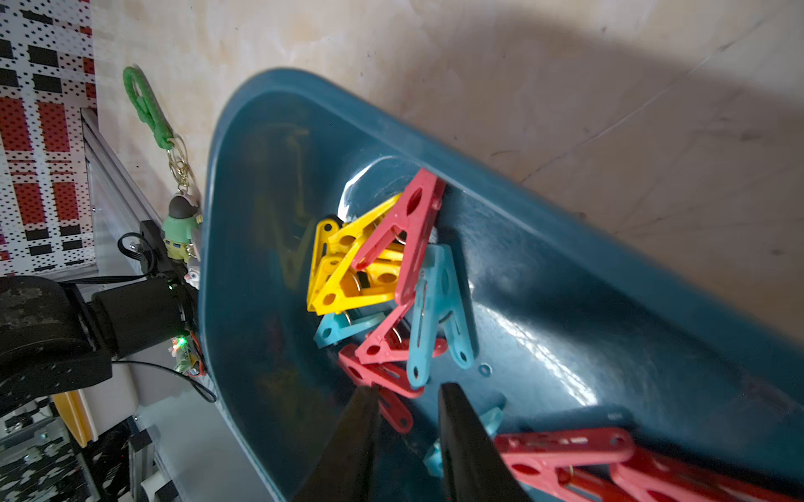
Operator: Is the box seen at [543, 303] further left than the gripper is?
(A) No
(B) Yes
Robot: A
Operator: Estimate depth: the red peg seen at [394, 410].
(A) 15.7 cm
(B) 9.7 cm
(C) 41.2 cm
(D) 25.5 cm
Robot: A
Operator: Distance and direction, both horizontal and vertical, from the gripper's aim to the red peg seen at [394, 410]?
(A) left 0.6 cm; up 5.8 cm
(B) left 0.6 cm; down 5.8 cm
Robot: B
Operator: How far does the arm still need to advance before the fingertips are even with the box seen at [543, 303]?
(A) 6.0 cm
(B) 3.0 cm
Robot: B
